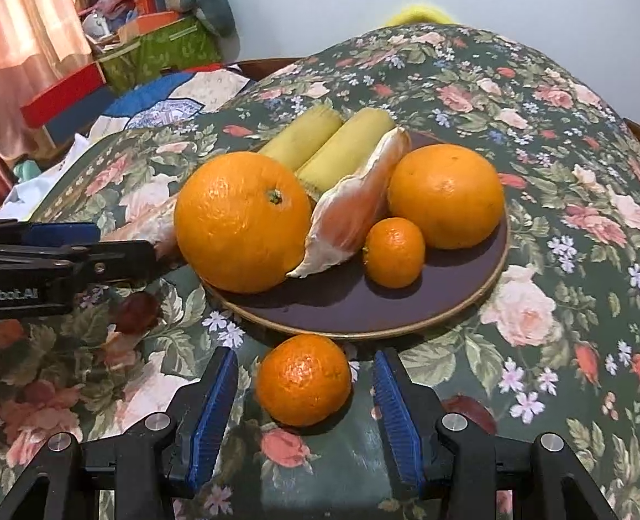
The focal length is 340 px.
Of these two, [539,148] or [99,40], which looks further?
[99,40]

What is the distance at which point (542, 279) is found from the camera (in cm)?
15.9

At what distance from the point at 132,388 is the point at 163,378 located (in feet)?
0.06

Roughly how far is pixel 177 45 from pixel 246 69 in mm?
678

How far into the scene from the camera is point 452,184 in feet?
0.50

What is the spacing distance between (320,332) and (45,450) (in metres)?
0.11

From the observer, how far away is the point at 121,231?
0.583ft

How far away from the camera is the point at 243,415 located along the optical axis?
130 millimetres

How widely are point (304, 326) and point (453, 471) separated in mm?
93

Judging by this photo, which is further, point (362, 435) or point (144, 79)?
point (144, 79)

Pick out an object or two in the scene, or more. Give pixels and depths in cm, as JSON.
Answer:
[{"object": "dark green floral cloth", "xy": [562, 218], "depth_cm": 19.8}]

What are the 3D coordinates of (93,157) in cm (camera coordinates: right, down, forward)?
(-28.1, -13.2, 34.8)

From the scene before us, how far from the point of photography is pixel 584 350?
13.2 centimetres

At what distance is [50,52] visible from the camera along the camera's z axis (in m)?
1.00

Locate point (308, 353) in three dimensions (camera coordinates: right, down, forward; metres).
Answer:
(-0.004, 0.033, 0.117)

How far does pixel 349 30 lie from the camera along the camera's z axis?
3.956ft

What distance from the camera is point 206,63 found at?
1.41m

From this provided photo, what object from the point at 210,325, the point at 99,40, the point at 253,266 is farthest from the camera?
the point at 99,40
